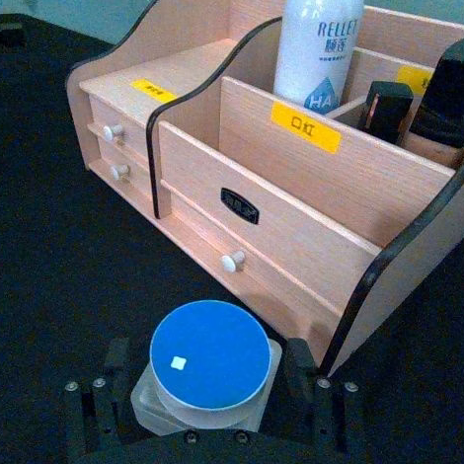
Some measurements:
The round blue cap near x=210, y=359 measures 52 millimetres across.
